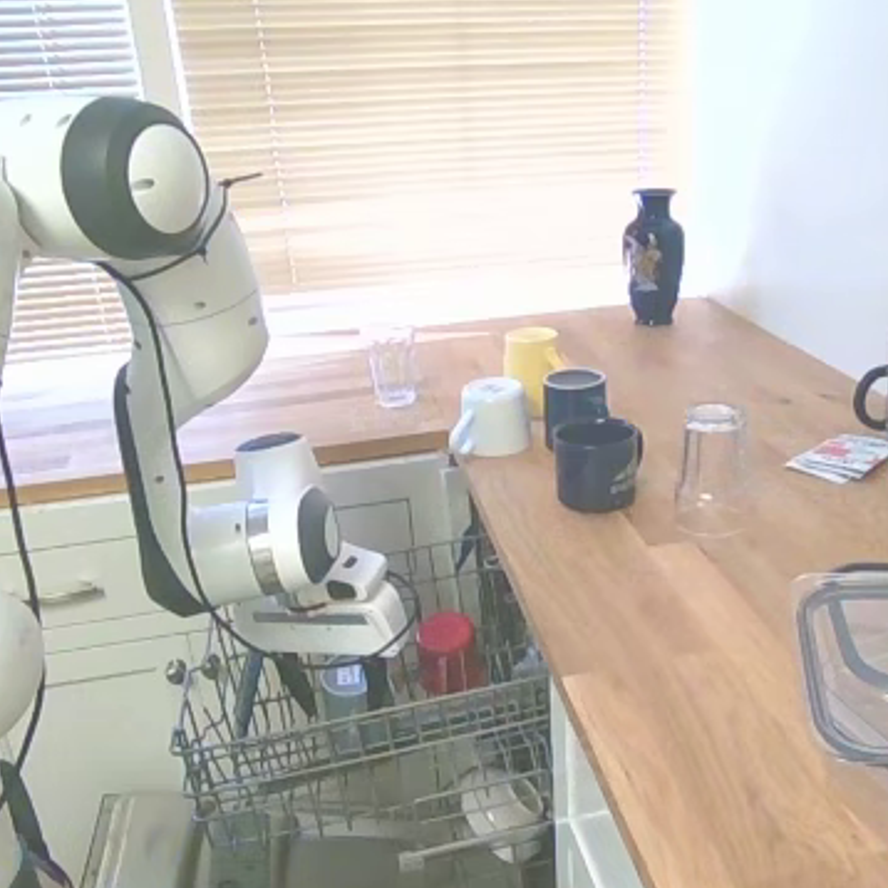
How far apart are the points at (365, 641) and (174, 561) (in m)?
0.237
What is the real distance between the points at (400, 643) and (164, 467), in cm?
31.2
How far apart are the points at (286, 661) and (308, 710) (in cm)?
7.2
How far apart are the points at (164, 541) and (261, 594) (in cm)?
10.1
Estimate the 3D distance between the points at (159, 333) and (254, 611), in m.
0.408
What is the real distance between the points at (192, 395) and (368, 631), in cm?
35.2
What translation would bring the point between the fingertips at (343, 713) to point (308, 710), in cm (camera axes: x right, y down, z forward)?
-4.1, -0.3, 0.1
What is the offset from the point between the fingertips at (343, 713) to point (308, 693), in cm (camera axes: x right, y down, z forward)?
-4.1, -2.3, 0.2
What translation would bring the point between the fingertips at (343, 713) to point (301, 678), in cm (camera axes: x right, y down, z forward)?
-4.6, -4.3, -1.4
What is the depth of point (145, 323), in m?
0.768
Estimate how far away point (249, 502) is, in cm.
92.4
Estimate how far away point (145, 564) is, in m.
0.903
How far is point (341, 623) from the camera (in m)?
1.049
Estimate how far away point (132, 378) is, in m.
0.806
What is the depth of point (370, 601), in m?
1.018
